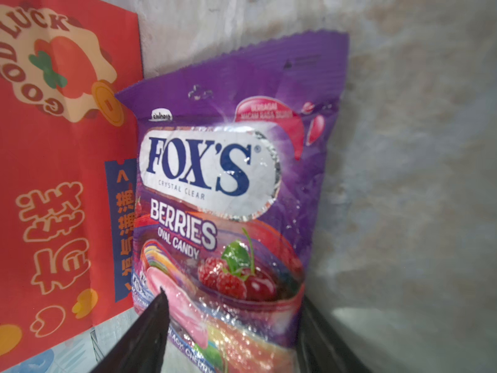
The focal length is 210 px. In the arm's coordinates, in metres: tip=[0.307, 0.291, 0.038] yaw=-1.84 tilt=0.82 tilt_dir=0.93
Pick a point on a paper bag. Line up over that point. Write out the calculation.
Paper bag: pixel (29, 162)
Where the gripper would land: (228, 306)
Gap right in the picture ~ -0.085 m
Gap up in the picture ~ 0.059 m
Picture right, in the arm's axes = (cos(yaw), sin(yaw)) = (cos(-1.84), sin(-1.84)) = (-0.266, -0.964)
Picture up, in the arm's axes = (-sin(yaw), cos(yaw)) = (0.964, -0.266)
Move = gap right * picture right + gap up * picture up = -0.085 * (-0.266, -0.964) + 0.059 * (0.964, -0.266) = (0.079, 0.066) m
New position = tip + move = (0.307, 0.291) + (0.079, 0.066) = (0.386, 0.357) m
Length of the move = sqrt(0.079**2 + 0.066**2) = 0.103 m
Already lined up (within 0.02 m)? 0.103 >= 0.02, so no
